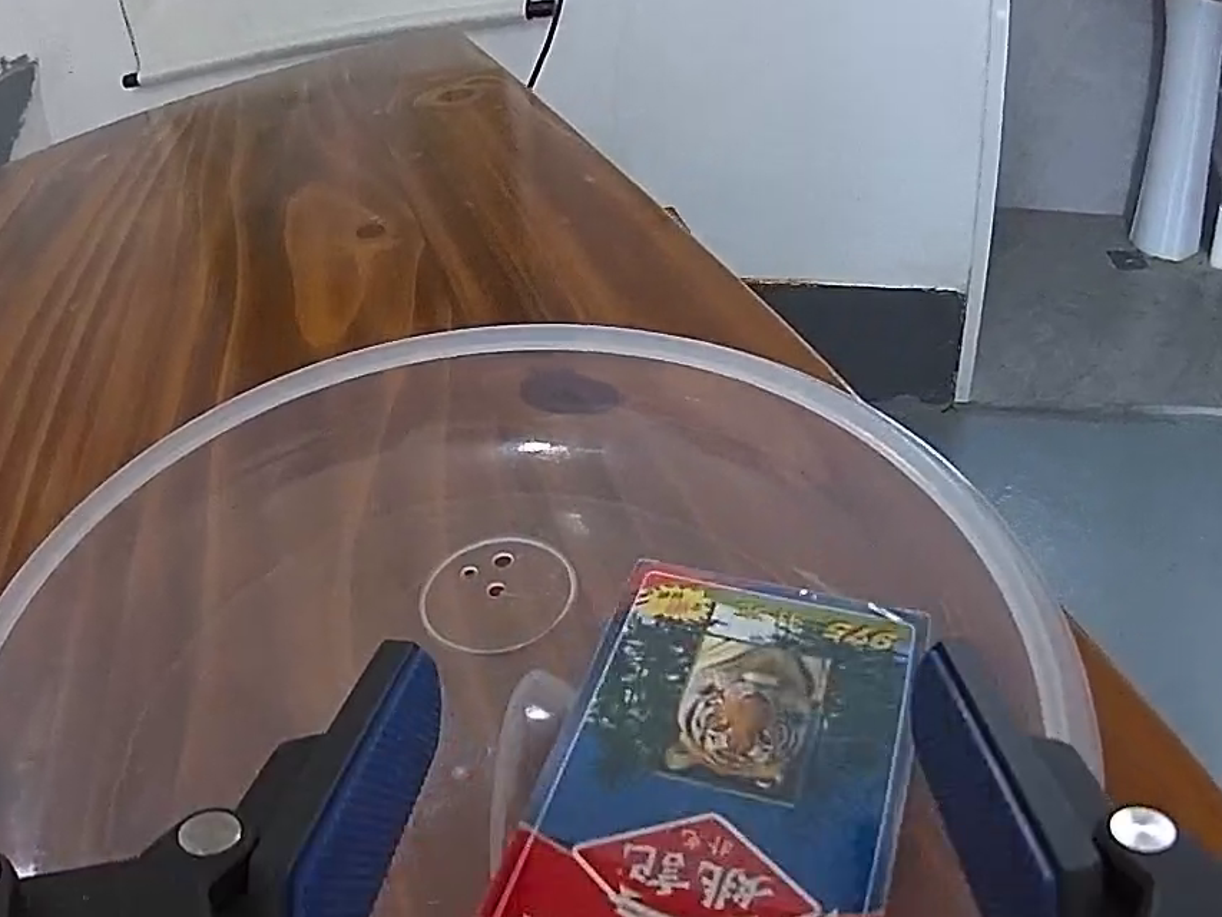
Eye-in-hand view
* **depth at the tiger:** 0.146 metres
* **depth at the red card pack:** 0.119 metres
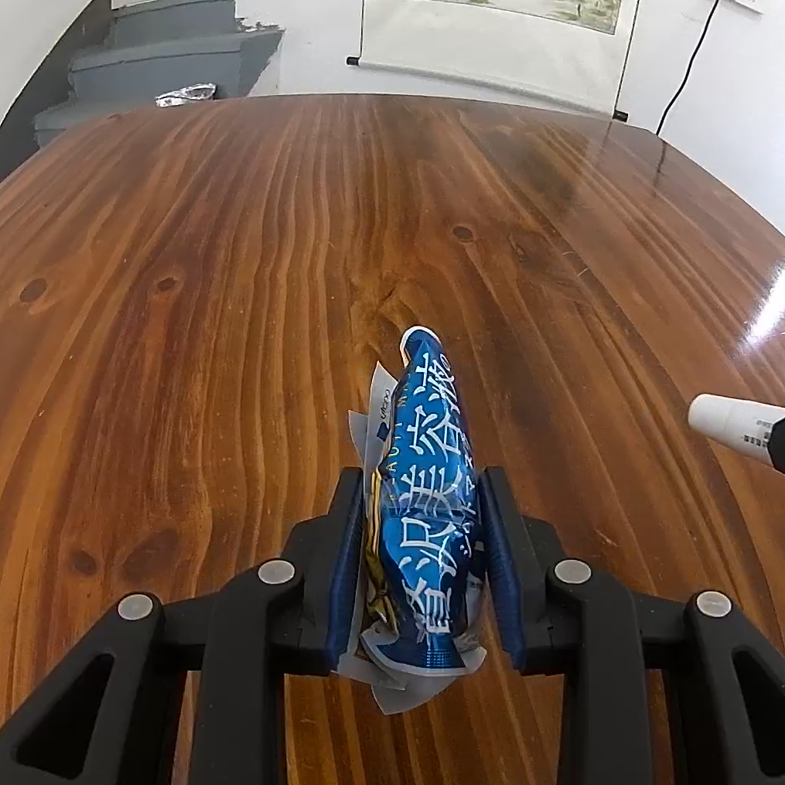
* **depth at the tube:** 0.133 metres
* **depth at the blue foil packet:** 0.092 metres
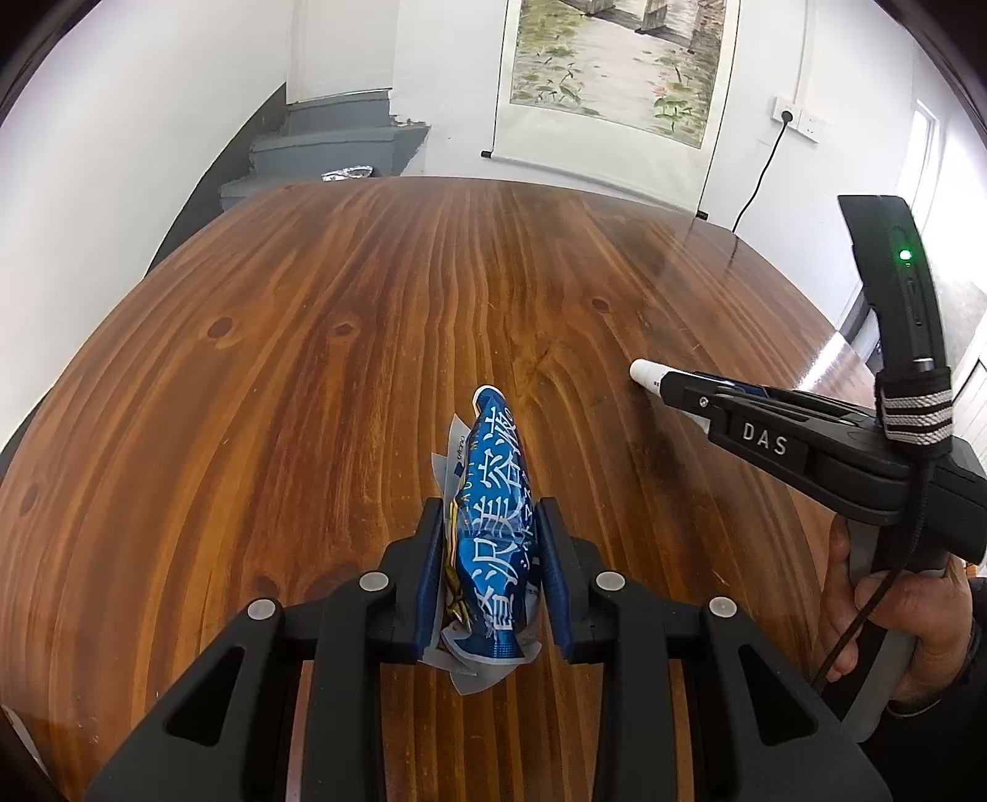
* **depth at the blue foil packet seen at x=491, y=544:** 0.092 metres
